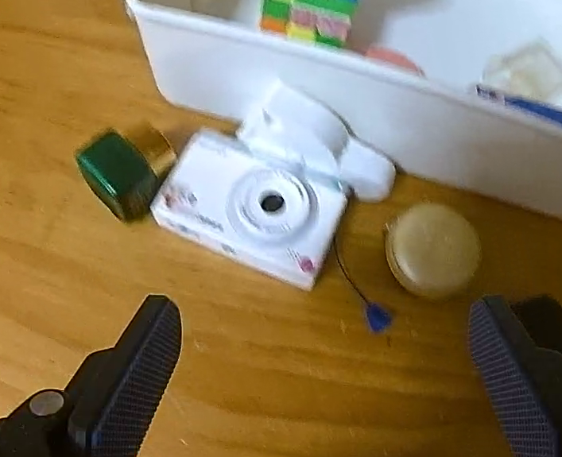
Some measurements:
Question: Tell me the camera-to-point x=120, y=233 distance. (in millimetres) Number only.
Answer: 254

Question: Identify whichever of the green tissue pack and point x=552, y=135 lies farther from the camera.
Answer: Not in frame.

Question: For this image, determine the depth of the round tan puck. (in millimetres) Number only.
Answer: 248

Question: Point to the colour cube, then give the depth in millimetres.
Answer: x=313, y=6, 258 mm

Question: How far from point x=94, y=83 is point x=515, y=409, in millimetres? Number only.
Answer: 297

